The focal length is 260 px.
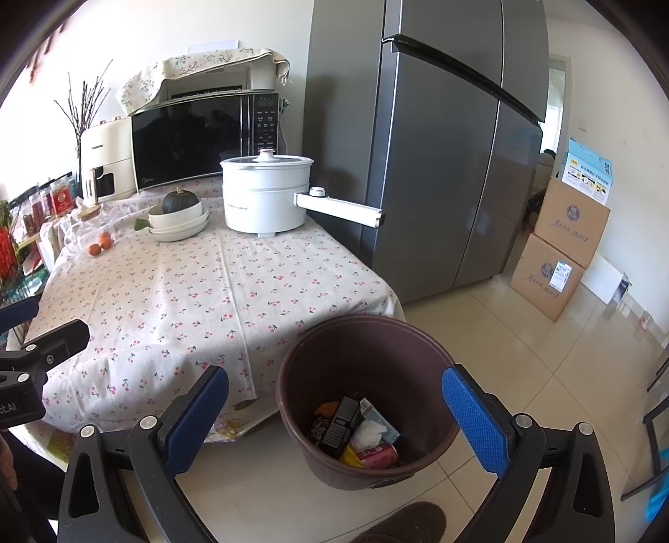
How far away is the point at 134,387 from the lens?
0.250m

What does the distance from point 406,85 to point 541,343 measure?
100.1cm

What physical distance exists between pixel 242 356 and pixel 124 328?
21.7cm

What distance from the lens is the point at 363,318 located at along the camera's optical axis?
0.416 meters

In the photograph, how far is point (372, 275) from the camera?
0.475 m

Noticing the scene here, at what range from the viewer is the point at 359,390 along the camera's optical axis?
52.8cm

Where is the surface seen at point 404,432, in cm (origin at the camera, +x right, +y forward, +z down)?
(14.3, 47.3, 29.1)

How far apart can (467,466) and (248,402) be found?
51.2cm

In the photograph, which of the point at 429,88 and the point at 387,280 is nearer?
the point at 429,88

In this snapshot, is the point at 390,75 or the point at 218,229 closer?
the point at 390,75

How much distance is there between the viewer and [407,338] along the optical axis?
16.19 inches

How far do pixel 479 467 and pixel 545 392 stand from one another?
395 millimetres

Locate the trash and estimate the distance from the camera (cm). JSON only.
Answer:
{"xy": [358, 435], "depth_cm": 44.2}

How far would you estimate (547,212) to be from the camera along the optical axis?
0.825m

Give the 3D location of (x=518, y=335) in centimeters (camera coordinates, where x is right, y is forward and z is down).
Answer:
(70.3, 80.7, 15.9)

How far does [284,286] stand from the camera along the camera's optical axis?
1.389 ft

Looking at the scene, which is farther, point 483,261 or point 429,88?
point 483,261

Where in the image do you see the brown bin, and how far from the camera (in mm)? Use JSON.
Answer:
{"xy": [418, 347], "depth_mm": 400}

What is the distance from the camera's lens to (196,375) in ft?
0.992
